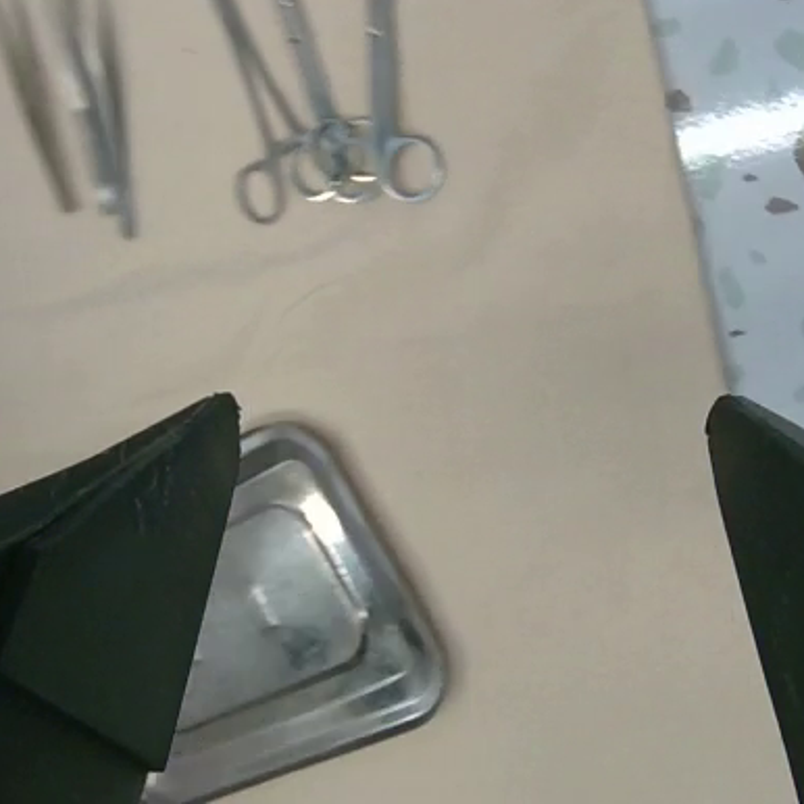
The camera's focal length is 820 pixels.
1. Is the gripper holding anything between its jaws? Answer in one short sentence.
No, the jaws are open and nothing is held between them.
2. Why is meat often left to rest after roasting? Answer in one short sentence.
Resting lets the juices settle so that fewer run out when the meat is cut.
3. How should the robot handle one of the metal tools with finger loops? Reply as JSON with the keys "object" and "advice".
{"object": "metal tool with finger loops", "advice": "Grip it gently by the handle end and keep the far end pointed away from people."}
4. Would moving the gripper 5 inches in its pointing direction leave it still before the shiny round-cornered tray at (298, 636)? Write 1 for yes and 0 for no.
0
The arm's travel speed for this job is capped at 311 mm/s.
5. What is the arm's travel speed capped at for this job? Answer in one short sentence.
The arm's travel speed is capped at 311 mm/s.
6. Where is the shiny round-cornered tray at (298, 636) left-right relative to the gripper fingers, and how far?
3.6 inches left.
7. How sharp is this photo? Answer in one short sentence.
The photo is somewhat blurry, especially around the metal tools at the top.
